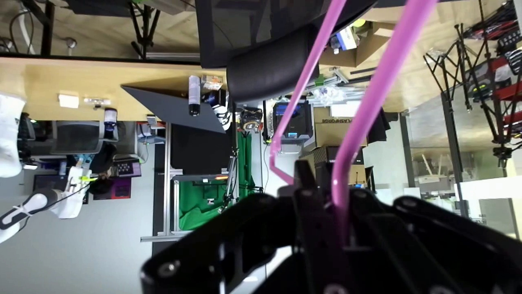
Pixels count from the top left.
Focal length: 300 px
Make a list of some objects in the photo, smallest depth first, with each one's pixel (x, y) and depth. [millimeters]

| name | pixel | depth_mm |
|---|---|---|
| black monitor | [227, 29] | 855 |
| black cylindrical bottle | [194, 82] | 1365 |
| white small box | [65, 101] | 1590 |
| cardboard box | [380, 33] | 1852 |
| green cloth | [195, 211] | 3556 |
| cardboard box | [329, 130] | 3798 |

